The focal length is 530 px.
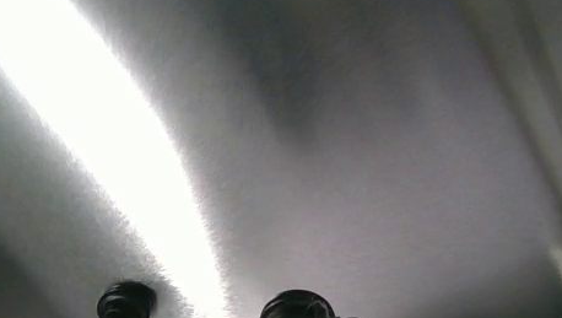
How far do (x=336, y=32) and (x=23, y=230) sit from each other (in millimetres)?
106

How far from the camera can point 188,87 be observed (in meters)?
0.134

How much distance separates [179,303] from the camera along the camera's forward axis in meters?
0.162

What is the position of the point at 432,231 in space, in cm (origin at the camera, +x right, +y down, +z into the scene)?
(4.3, 2.0, 14.7)

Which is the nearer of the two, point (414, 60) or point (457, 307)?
point (414, 60)

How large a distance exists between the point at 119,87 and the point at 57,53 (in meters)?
0.017

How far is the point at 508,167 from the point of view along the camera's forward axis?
0.452 feet

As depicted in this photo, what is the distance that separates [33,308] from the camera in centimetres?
16.6

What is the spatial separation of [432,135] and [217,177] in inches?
2.29

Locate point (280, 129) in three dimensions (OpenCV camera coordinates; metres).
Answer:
(0.000, -0.008, 0.137)

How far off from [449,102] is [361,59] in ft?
0.083

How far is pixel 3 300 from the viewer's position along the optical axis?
0.544 ft

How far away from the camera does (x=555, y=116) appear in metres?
0.132

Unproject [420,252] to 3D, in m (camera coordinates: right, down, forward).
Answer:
(0.040, 0.027, 0.150)

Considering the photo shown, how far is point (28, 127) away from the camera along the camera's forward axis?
0.141 metres

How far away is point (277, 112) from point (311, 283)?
54 millimetres

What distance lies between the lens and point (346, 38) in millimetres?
127

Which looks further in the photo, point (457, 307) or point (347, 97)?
point (457, 307)

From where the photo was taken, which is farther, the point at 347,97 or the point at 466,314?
the point at 466,314

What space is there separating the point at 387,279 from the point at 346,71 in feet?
0.209

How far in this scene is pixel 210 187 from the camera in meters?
0.145
